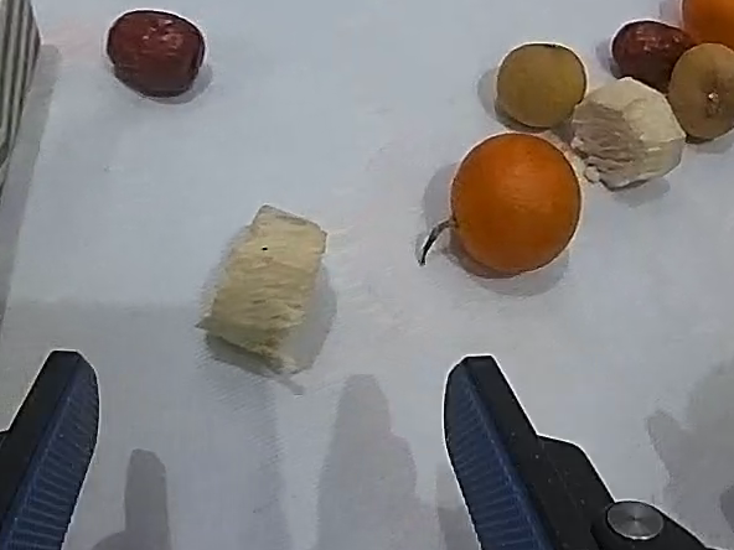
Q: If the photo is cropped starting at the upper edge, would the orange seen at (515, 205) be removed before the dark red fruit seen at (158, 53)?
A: No
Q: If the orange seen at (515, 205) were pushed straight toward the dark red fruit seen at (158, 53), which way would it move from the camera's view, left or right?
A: Left
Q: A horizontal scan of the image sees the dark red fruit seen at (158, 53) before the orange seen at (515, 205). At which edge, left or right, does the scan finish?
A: Right
